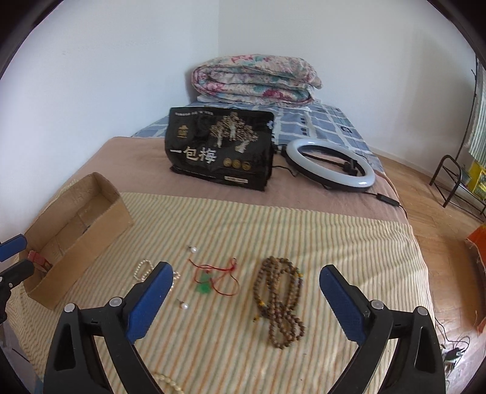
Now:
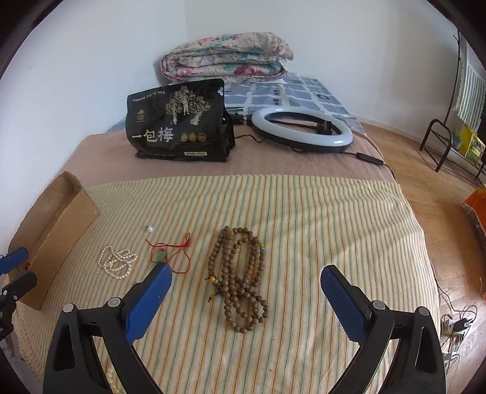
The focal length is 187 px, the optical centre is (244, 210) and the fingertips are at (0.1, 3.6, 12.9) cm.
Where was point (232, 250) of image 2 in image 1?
[277, 278]
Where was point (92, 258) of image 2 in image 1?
[126, 269]
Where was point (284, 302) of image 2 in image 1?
[316, 324]
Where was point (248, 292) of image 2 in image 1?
[289, 314]
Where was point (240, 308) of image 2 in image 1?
[283, 328]
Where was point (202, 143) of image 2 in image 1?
[245, 171]
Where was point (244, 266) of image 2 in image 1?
[284, 292]
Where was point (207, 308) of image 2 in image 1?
[252, 327]
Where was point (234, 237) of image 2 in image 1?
[278, 267]
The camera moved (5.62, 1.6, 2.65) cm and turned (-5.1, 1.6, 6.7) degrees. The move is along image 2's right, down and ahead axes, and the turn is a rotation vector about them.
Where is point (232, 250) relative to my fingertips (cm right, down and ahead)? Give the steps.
In image 1: (277, 278)
Lens distortion: small
With the camera's turn undone = (277, 278) rotated by (5.1, -1.6, -6.7) degrees = (277, 256)
Parallax in x = 277 - 232 = 45 px
Pixels from centre = 277 - 244 = 33 px
Depth = (focal length × move right - pixels from centre × move ahead) / parallax = (187 × 5.62 - 33 × 2.65) / 45 = (1050.94 - 87.45) / 45 = 963.49 / 45 = 21.4 cm
Right of the camera = (x - centre x) × depth / focal length = (232 - 244) × 21.4 / 187 = -1.4 cm
Down from the camera = (y - centre y) × depth / focal length = (250 - 210) × 21.4 / 187 = 4.6 cm
Offset = (right, down, depth) - fingertips = (-1.4, 4.6, 21.4) - (0.1, 3.6, 12.9) = (-1.5, 1.0, 8.5) cm
Between the fingers? no
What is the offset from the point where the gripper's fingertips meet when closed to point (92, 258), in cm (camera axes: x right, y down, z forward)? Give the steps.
In image 1: (126, 269)
Lens distortion: too large to triangulate
Depth by eye ≈ 20.7 cm
Right of the camera ≈ -22.9 cm
Down from the camera ≈ 7.2 cm
Offset = (right, down, depth) - fingertips = (-22.9, 7.2, 20.7) - (0.1, 3.6, 12.9) = (-23.0, 3.6, 7.8) cm
Between the fingers? no
